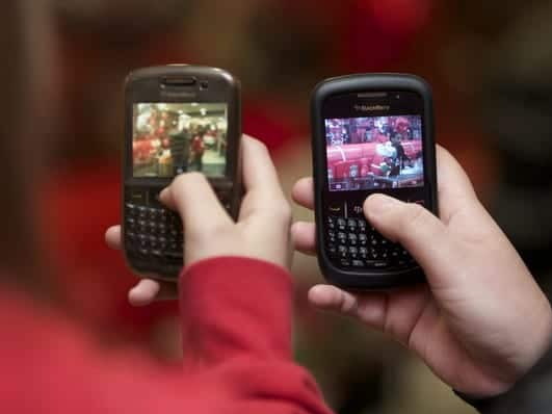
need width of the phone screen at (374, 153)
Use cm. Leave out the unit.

5.1

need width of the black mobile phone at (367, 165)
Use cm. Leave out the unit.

6.5

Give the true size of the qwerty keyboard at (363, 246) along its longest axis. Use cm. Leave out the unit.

5.1

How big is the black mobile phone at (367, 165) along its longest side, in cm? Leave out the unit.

11.5

